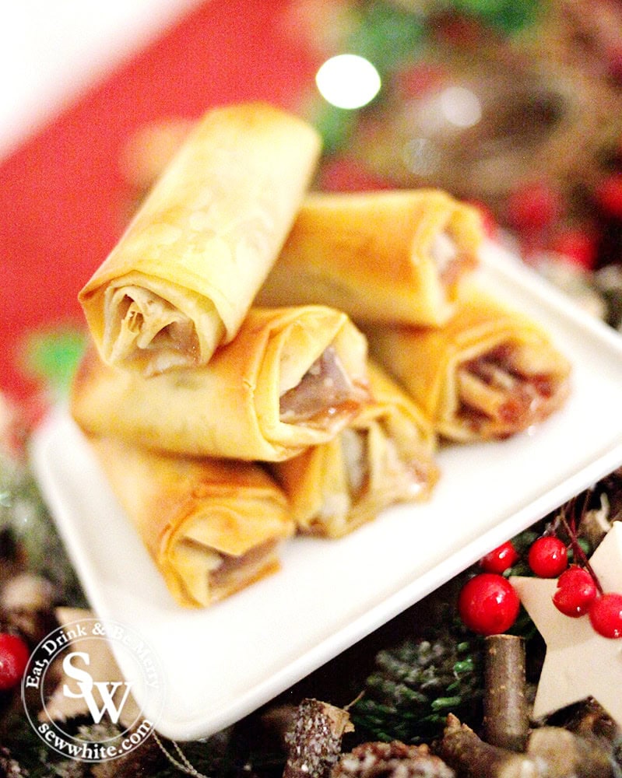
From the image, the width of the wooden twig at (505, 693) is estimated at 0.8 centimetres.
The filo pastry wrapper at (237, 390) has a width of 3.7 centimetres.
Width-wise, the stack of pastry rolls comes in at 12.0 centimetres.
